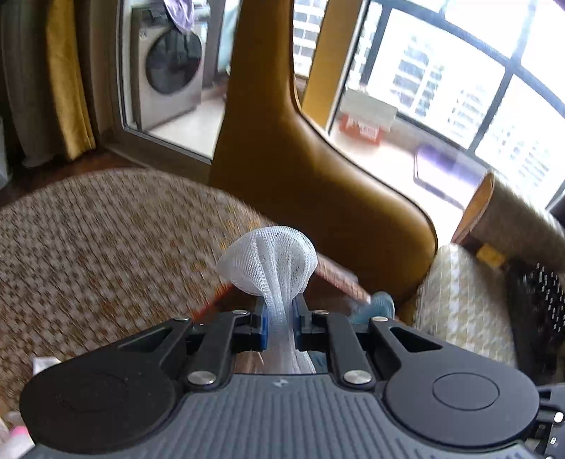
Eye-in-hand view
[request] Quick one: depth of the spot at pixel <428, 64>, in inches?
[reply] around 62.6 inches
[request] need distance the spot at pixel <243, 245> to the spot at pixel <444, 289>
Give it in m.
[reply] around 0.479 meters
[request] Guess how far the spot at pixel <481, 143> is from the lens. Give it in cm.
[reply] around 175.2 centimeters
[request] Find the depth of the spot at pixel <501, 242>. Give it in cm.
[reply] around 46.6 centimeters
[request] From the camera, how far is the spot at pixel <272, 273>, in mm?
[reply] around 141 millimeters
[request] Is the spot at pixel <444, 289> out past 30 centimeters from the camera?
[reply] yes
